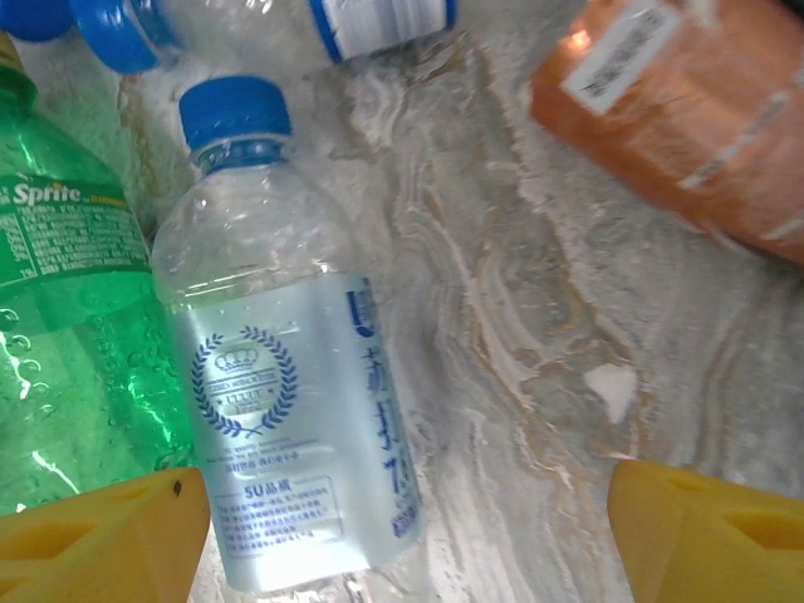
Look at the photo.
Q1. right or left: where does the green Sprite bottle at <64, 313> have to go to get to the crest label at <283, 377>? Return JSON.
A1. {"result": "right"}

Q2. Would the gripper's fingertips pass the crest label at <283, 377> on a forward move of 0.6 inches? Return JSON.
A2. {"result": false}

